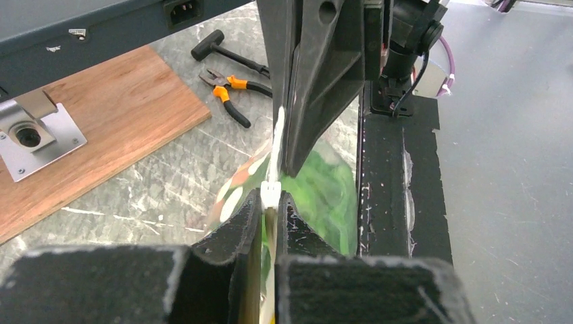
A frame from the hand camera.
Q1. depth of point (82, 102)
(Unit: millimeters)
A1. 459 millimeters

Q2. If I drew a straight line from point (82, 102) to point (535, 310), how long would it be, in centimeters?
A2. 68 centimeters

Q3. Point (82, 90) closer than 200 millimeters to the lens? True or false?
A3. false

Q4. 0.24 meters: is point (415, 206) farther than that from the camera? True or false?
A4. true

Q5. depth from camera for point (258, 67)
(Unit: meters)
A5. 0.51 meters

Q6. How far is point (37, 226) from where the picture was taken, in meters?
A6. 0.37 meters

